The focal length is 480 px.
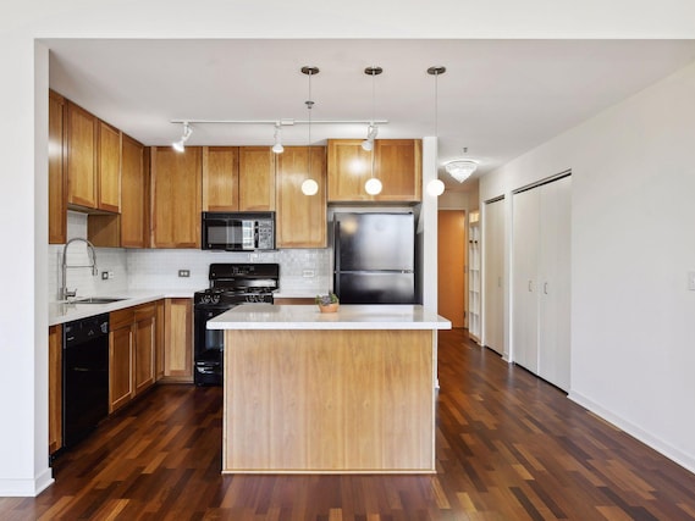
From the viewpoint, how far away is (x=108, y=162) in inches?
153

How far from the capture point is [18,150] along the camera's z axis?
7.86 feet

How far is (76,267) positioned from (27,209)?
1768 millimetres

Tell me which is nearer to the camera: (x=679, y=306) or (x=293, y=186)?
(x=679, y=306)

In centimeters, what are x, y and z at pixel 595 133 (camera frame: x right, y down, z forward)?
(193, -99, 382)

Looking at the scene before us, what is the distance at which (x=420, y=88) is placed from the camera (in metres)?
3.13

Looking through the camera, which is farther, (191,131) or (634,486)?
(191,131)

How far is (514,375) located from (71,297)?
4231 millimetres

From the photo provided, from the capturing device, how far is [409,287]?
4454mm

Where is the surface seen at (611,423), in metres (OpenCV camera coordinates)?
(1.92, 1.19, 3.57)

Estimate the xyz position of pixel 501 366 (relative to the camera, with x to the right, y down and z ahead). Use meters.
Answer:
(1.71, 1.18, 5.41)

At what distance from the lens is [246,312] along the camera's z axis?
9.51ft

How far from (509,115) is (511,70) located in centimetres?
95

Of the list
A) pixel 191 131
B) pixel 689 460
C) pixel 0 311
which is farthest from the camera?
pixel 191 131

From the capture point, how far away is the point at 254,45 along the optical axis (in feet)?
8.23

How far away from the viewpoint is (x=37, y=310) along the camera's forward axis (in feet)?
7.92

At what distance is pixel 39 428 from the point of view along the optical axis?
8.03ft

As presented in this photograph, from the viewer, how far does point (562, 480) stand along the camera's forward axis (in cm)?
264

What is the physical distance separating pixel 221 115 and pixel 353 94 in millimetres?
1112

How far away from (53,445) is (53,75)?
2.20 m

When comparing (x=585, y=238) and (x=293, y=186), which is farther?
(x=293, y=186)

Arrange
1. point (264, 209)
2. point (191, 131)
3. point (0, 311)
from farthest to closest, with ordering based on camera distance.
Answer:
point (264, 209) > point (191, 131) > point (0, 311)

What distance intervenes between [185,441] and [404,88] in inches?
107
